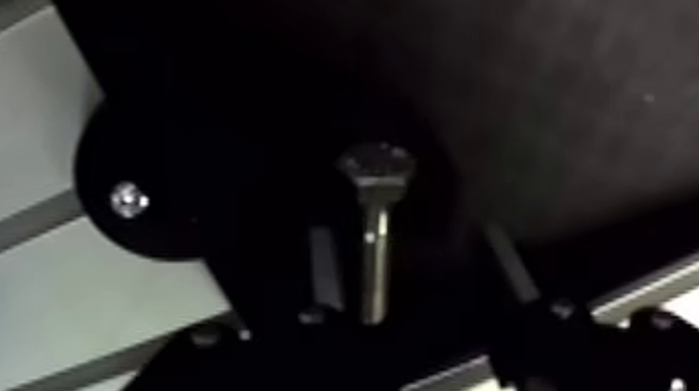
Next: pixel x=612, y=189 or pixel x=65, y=43, which is closer to the camera?

pixel x=65, y=43

Give me the direct distance from pixel x=65, y=43 to pixel x=641, y=203. Give it in inches. No need to be exact.

6

Estimate the distance from the camera to pixel x=580, y=229. Give it in inches. No need to be exact.

8

Range to pixel x=55, y=189 (inches)? No need to be exact.

7

Estimate how far from the lens pixel x=641, y=203 is. Give it in inches. No need to be exact.

8

Please determine how far apart pixel x=86, y=272 and pixel x=580, y=229 are. Give it in inches. No need to be exact.

5

For the log: distance between pixel x=612, y=189 and pixel x=627, y=88 (inches)? No need to be exact.

1

So how far away from us is pixel x=627, y=88 in this picture (inches)? No need to be exact.

7

